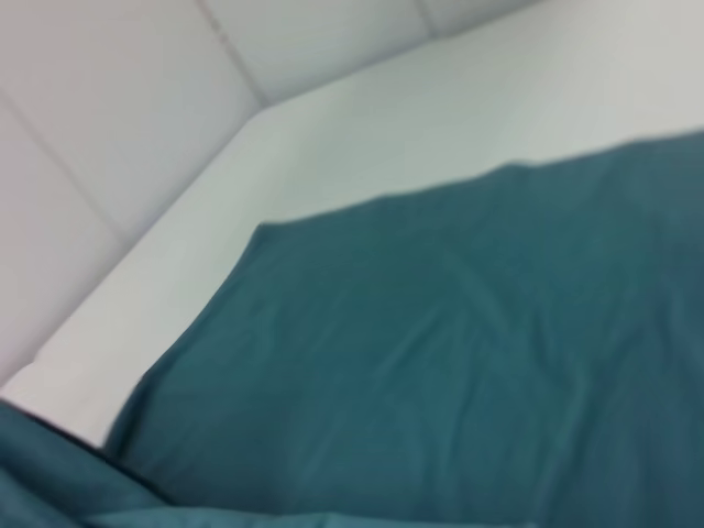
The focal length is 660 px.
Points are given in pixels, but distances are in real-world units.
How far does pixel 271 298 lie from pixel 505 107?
1.008 feet

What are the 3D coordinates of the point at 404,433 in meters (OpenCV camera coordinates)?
(0.028, 0.103, 0.411)

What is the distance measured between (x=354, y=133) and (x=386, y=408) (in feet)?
1.65

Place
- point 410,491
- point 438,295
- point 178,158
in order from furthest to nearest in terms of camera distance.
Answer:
point 178,158 > point 438,295 > point 410,491

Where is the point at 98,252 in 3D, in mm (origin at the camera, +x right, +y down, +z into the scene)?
(-378, -21, 977)

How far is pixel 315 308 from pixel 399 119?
33.3cm

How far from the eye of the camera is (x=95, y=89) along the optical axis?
0.98 meters

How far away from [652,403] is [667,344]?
0.127 ft

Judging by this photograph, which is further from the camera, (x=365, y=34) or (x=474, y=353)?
(x=365, y=34)

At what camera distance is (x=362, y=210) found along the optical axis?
67.9 centimetres

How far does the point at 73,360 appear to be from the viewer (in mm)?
794

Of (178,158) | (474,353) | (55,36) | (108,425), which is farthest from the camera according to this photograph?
(178,158)

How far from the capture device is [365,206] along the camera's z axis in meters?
0.68

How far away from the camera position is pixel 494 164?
60.7 centimetres

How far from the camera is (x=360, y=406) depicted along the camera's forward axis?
45.3 centimetres

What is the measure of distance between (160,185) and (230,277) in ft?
1.32

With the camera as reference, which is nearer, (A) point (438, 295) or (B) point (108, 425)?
(A) point (438, 295)

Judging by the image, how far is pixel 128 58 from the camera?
1024 mm

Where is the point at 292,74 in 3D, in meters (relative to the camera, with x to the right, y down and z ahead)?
(-0.113, -0.328, 1.139)

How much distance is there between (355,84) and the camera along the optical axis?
102.1 cm

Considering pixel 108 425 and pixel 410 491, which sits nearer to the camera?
pixel 410 491

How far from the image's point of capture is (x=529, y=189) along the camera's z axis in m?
0.54

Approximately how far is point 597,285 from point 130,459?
0.39 m
